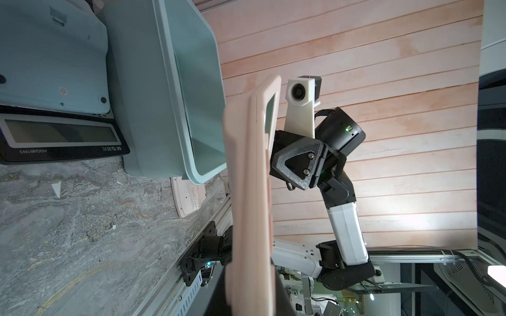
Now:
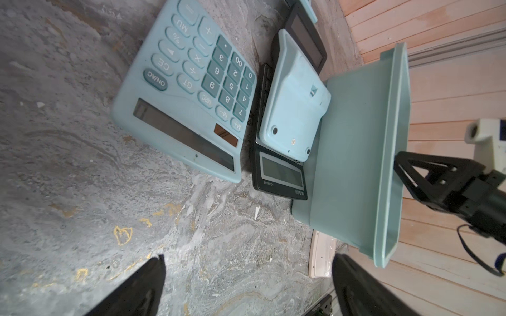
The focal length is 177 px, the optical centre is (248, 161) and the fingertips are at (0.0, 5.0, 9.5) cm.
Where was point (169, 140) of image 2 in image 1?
out of view
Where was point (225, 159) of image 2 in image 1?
out of view
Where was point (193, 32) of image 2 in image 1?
out of view
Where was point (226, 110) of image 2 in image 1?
out of view
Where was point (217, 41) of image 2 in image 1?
out of view
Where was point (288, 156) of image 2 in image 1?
[69, 110]
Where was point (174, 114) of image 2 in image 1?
out of view
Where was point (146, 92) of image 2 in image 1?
out of view
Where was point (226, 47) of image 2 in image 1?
out of view
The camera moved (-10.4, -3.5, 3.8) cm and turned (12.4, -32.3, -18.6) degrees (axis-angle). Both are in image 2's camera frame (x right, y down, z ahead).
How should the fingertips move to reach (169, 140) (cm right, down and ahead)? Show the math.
In image 1: out of view, so can't triangulate
Depth by eye ≈ 12.8 cm
Right of the camera = (x - centre x) × depth / focal length = (169 - 248) × 12.8 / 177 = -5.7 cm
Down from the camera = (y - centre y) × depth / focal length = (140 - 161) × 12.8 / 177 = -1.5 cm
From the fingertips = (right, down, depth) - fingertips = (-5.7, -1.5, 12.8) - (0.0, 5.0, 9.5) = (-5.7, -6.5, 3.3) cm
Would the fingertips close on that exact spot? no
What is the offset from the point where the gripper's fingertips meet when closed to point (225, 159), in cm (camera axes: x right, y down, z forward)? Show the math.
In image 1: out of view, so can't triangulate
Depth by eye ≈ 17.1 cm
Right of the camera = (x - centre x) × depth / focal length = (225 - 248) × 17.1 / 177 = -2.2 cm
Down from the camera = (y - centre y) × depth / focal length = (159 - 161) × 17.1 / 177 = -0.2 cm
From the fingertips = (right, down, depth) - fingertips = (-2.2, -0.2, 17.1) - (0.0, 5.0, 9.5) = (-2.2, -5.2, 7.6) cm
Would the fingertips close on that exact spot? no
